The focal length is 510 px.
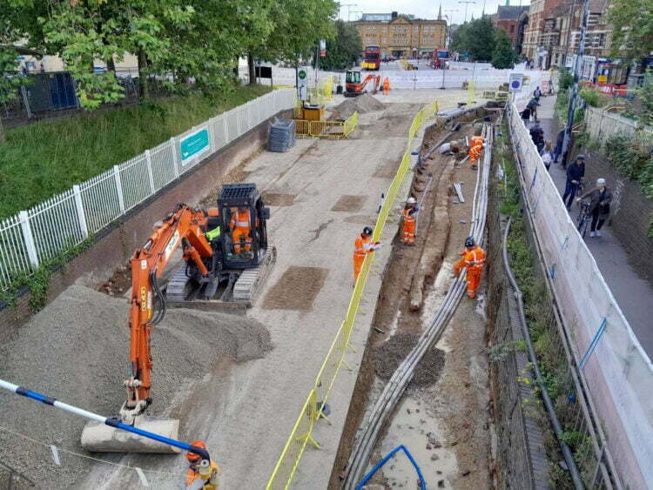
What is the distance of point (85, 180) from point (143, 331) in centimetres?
778

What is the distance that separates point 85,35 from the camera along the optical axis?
11922 millimetres

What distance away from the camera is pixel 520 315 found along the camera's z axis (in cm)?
909

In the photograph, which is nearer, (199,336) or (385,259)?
(199,336)

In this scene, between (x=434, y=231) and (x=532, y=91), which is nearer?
(x=434, y=231)

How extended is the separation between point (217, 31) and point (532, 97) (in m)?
25.6

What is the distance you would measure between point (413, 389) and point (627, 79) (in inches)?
1631

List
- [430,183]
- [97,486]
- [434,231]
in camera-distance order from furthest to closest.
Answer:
[430,183]
[434,231]
[97,486]

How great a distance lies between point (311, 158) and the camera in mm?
23391

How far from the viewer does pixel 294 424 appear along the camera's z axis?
25.8ft

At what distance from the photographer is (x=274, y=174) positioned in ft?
69.0

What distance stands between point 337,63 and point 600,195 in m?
56.0

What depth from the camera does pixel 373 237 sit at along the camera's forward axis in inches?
564

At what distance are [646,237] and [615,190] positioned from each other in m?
3.02

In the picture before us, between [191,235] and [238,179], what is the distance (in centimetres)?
1087

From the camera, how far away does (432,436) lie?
28.4 feet

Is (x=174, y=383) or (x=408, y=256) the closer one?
(x=174, y=383)

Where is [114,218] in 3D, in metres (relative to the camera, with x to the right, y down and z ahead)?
(-5.21, -0.64, 12.56)

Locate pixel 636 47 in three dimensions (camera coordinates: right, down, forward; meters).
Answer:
(16.19, -10.31, 26.66)

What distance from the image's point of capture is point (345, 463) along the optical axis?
25.6 feet

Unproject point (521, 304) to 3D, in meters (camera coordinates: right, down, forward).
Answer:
(3.60, 1.09, 9.42)

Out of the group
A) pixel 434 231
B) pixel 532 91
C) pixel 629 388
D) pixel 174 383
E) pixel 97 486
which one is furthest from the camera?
pixel 532 91

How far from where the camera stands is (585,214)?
1258 centimetres
